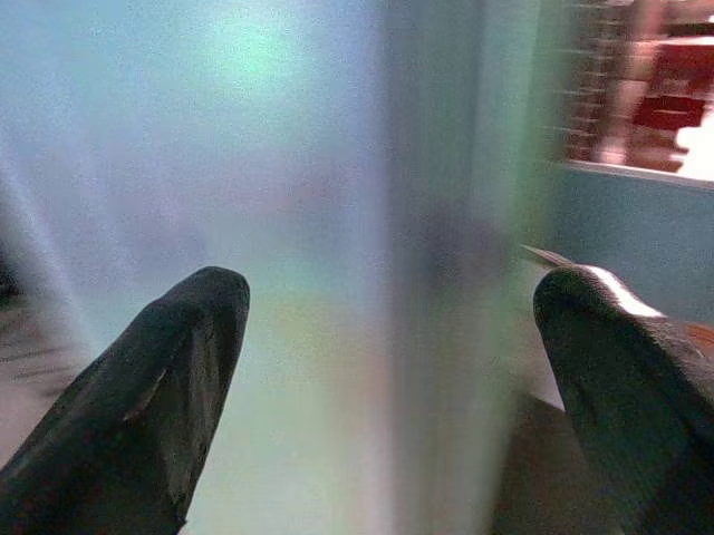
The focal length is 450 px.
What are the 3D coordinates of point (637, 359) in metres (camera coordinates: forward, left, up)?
(0.070, -0.043, -0.015)

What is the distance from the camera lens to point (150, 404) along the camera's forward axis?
5.8 cm

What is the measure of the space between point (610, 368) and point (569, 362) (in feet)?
0.043

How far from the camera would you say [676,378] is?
62mm

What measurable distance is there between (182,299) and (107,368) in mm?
18

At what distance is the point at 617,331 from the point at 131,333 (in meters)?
0.078

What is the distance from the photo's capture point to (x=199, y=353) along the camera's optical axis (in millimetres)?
72

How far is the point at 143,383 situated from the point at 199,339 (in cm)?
1.4

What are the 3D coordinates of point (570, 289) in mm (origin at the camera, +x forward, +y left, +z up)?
(84, -40, -5)

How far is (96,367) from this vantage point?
68 mm

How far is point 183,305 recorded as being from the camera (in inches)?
2.97

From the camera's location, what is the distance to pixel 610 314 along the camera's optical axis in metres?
0.076

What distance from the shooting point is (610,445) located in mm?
73

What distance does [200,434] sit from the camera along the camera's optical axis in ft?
0.256

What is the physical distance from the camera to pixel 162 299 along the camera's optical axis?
8.0 cm

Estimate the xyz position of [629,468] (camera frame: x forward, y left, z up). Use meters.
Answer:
(0.068, -0.041, -0.031)
